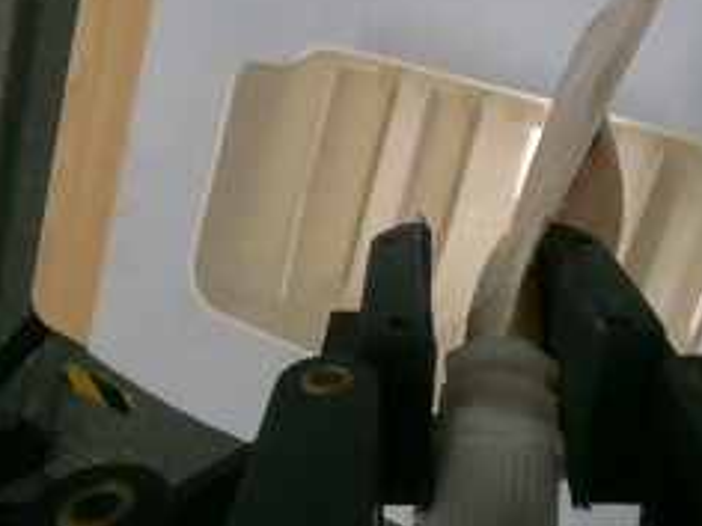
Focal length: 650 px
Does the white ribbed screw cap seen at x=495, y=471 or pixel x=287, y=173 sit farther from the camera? Looks like pixel x=287, y=173.
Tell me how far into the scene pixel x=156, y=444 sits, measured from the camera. Close to 1.322 m.
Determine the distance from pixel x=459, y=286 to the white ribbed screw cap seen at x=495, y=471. Around 0.281 m, point to point.
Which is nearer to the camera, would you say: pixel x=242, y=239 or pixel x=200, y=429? pixel x=242, y=239
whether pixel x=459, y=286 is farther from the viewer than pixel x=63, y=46 No
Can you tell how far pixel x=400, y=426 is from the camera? About 0.082 m from the camera.
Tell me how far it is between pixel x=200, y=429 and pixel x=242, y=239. About 1.000 m apart.
